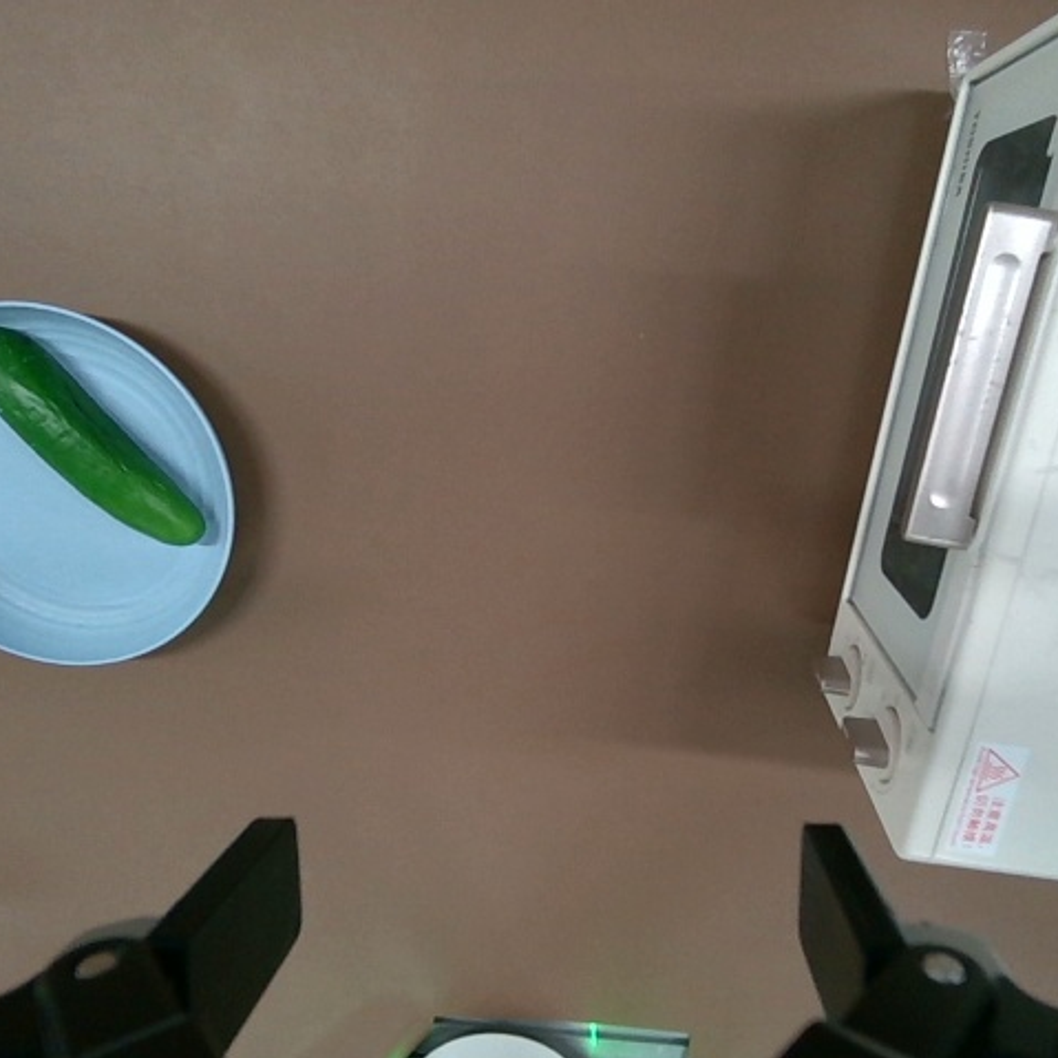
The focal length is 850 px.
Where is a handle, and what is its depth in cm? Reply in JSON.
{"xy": [1014, 237], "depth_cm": 31.6}
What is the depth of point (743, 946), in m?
0.636
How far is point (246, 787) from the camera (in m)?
0.595
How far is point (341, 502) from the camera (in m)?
0.539
